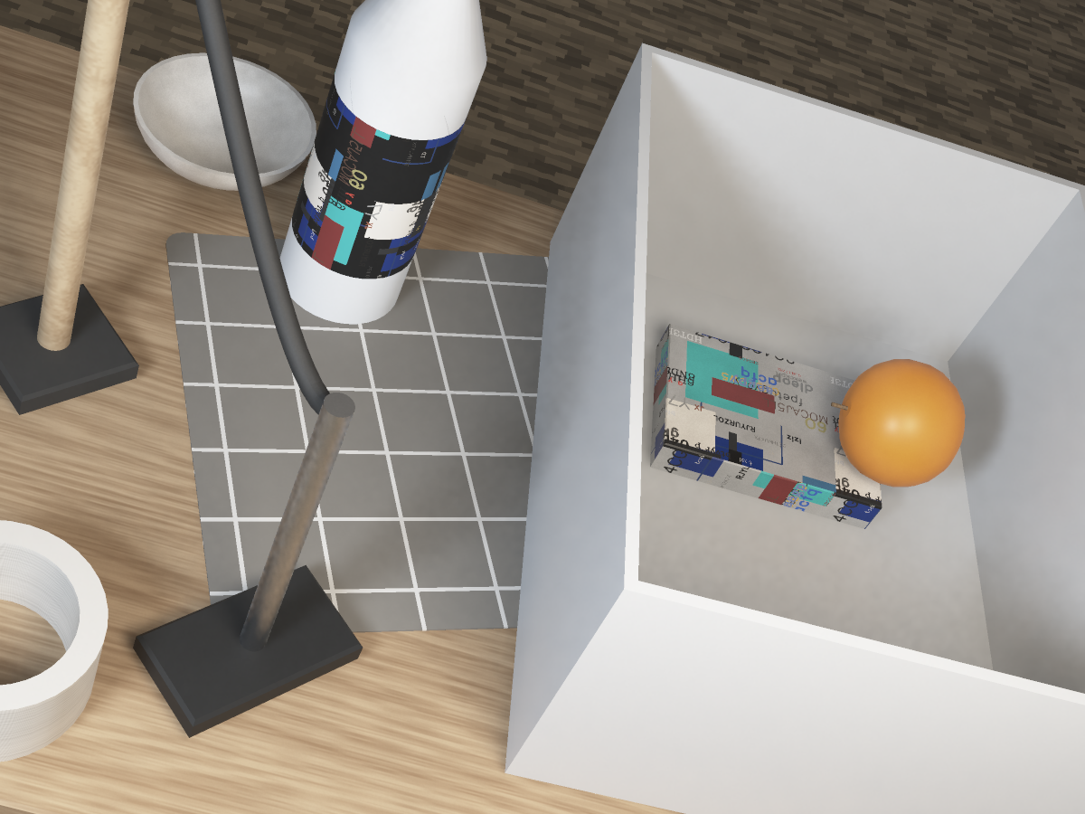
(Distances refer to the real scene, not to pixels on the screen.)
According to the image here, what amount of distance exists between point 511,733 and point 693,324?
0.353 m

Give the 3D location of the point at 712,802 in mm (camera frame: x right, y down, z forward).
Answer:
(87, 202, 839)

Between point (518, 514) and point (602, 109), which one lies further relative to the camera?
point (602, 109)

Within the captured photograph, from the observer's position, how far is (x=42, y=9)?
2.301m

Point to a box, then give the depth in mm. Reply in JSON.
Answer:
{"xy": [755, 427], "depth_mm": 1009}

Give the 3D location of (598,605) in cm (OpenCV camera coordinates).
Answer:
(2.5, 9.0, 74.2)

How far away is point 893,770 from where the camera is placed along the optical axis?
2.640ft

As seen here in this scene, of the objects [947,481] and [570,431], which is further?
[947,481]

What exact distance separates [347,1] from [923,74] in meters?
1.071

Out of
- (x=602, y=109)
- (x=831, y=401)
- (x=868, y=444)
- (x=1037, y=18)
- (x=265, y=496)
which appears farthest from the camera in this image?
(x=1037, y=18)

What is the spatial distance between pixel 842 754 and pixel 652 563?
0.613 feet

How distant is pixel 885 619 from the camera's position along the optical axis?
0.976 metres

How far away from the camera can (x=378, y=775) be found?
807 mm

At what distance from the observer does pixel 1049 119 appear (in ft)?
9.836

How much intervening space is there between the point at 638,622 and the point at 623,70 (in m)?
2.042

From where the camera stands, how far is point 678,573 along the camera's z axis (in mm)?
946

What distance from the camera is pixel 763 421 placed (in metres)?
1.014

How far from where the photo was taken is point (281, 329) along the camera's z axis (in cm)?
69.0
